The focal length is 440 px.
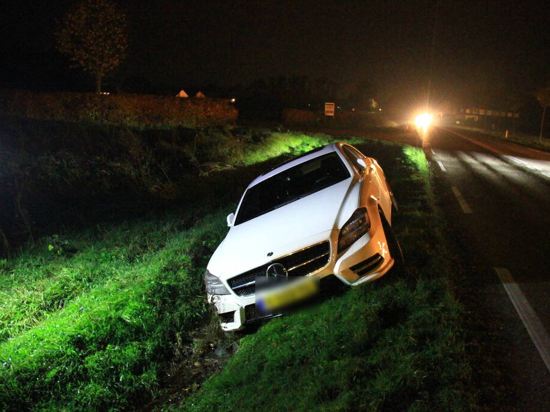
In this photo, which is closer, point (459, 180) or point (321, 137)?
point (459, 180)

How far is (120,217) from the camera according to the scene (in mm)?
9587

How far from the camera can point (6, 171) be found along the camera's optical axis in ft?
37.1

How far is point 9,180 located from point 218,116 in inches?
698

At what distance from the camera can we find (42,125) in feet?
51.5

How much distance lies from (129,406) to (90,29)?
25.9 meters

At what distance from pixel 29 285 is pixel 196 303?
8.73 feet

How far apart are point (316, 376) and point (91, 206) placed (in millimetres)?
8550

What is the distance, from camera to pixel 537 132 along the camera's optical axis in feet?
173

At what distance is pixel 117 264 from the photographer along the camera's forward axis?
702 cm

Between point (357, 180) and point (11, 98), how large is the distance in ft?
59.9

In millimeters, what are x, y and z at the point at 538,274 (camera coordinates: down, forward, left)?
(809, 5082, -3123)

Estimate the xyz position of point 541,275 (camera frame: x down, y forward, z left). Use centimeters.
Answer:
(82, 504, -313)

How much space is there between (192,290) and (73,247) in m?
3.27

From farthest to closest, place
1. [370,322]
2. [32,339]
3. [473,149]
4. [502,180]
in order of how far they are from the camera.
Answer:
[473,149] → [502,180] → [32,339] → [370,322]

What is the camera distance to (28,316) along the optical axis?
560 centimetres

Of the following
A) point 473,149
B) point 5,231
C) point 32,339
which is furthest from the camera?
point 473,149

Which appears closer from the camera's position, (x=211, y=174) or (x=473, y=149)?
(x=211, y=174)

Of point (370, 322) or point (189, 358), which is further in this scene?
point (189, 358)

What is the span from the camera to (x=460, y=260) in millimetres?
5634

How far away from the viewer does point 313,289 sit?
14.2 ft

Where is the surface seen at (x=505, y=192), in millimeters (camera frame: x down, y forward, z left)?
(-330, 10657, -5711)

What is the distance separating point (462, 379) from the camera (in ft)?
10.2
